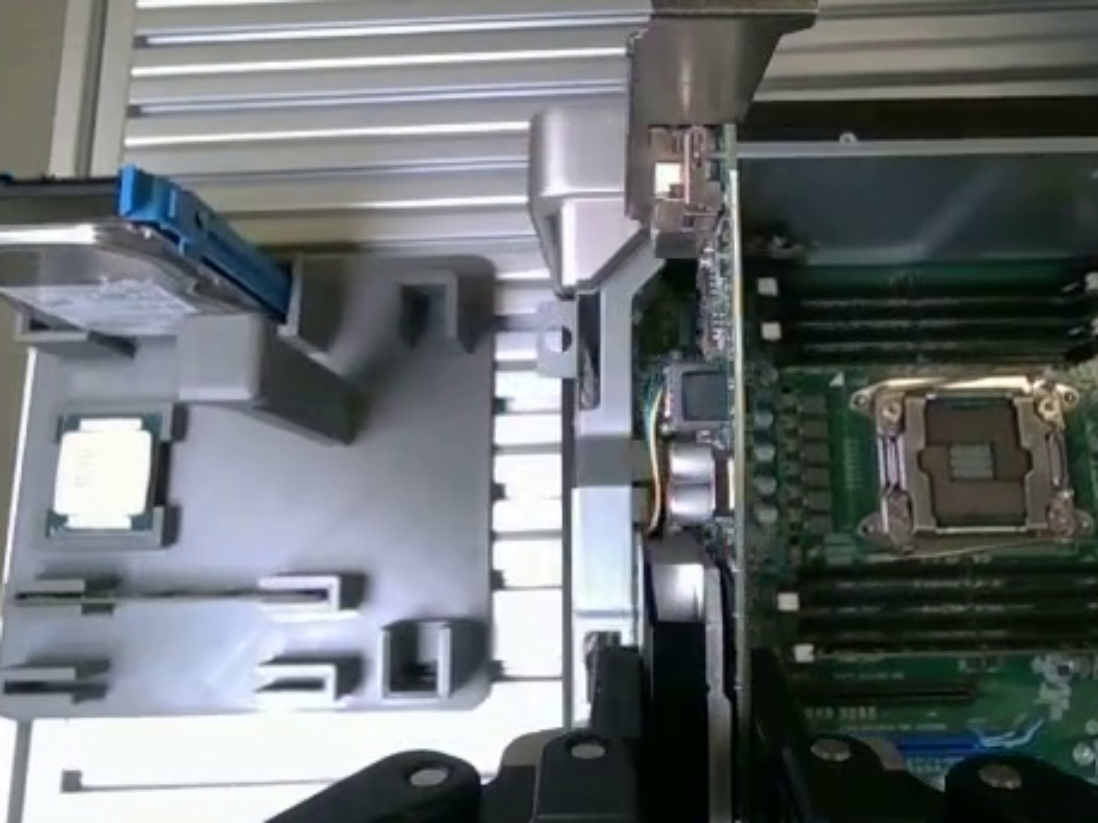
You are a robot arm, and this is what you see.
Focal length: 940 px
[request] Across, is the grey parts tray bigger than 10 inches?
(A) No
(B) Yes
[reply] A
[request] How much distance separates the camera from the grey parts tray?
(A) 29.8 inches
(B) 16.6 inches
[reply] B
